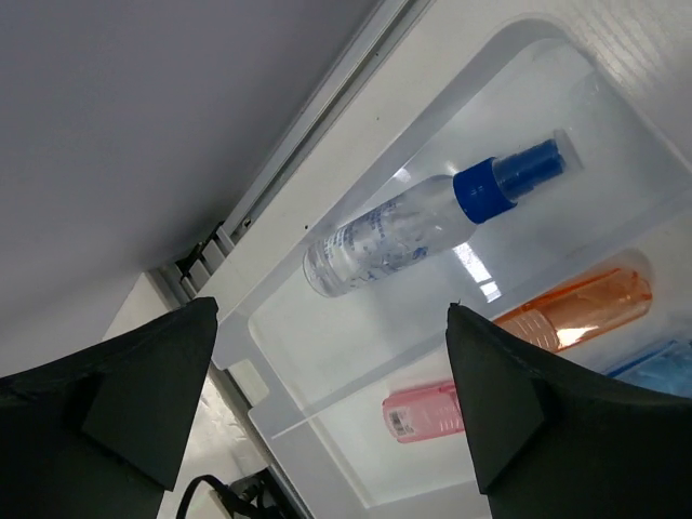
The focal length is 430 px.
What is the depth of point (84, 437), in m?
0.076
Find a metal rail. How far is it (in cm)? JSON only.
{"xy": [314, 120], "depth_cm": 23.9}
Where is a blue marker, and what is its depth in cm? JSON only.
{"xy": [661, 362], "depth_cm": 16.0}
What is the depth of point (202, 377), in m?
0.138
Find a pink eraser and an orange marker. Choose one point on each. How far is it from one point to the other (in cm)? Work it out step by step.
Pink eraser: at (422, 412), depth ≈ 23.3 cm
Orange marker: at (573, 307), depth ≈ 17.3 cm
Difference across the image ≈ 8.2 cm
Depth difference = 23.3 − 17.3 = 6.0 cm
Distance = √(difference across the image² + depth difference²) = √(8.2² + 6.0²) = 10.2 cm
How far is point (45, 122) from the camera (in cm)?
17.2
